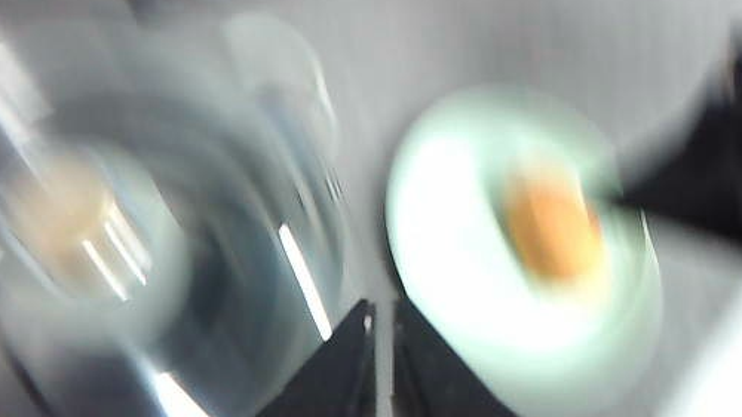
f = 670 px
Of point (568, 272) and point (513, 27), point (513, 27) is lower.
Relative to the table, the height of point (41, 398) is 4 centimeters.
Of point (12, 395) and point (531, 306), point (12, 395) is higher.
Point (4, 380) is 5 centimeters above the table.
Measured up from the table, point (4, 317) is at 5 centimeters.
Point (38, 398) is 4 centimeters above the table.
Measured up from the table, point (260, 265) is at 4 centimeters.
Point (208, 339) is 3 centimeters above the table.
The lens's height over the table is 48 centimeters.
